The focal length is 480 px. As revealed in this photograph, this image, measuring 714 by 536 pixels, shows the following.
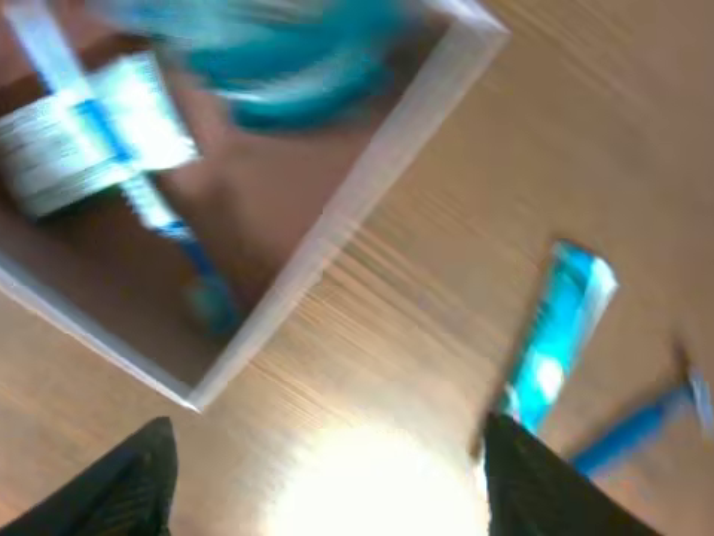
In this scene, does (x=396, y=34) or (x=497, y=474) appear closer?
(x=497, y=474)

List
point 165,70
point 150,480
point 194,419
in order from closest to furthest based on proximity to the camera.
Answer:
point 150,480 → point 165,70 → point 194,419

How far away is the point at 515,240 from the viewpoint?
0.288 meters

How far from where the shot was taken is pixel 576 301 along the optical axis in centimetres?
29.5

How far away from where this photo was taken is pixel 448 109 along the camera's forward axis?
0.902 feet

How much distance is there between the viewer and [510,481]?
0.083 m

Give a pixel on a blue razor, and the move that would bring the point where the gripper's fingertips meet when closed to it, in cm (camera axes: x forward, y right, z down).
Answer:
(644, 417), offset (21.4, 18.3, 5.7)

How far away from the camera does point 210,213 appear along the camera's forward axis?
0.268 m

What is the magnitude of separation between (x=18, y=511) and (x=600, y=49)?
440mm

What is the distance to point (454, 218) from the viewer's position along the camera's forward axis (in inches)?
11.13

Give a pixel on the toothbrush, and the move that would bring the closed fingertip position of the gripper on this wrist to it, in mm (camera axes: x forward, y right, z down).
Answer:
(130, 164), offset (144, -109, -88)

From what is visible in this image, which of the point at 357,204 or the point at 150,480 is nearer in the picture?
the point at 150,480

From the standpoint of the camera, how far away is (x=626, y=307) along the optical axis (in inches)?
11.78

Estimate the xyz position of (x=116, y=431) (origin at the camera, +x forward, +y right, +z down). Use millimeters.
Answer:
(280, -145, 98)

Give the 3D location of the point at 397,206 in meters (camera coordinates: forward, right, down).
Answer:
(0.279, 0.023, -0.035)

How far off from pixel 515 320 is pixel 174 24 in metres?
0.243

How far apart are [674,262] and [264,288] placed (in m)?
0.242

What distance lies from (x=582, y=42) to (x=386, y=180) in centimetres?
13.4

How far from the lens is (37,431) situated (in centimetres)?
27.5
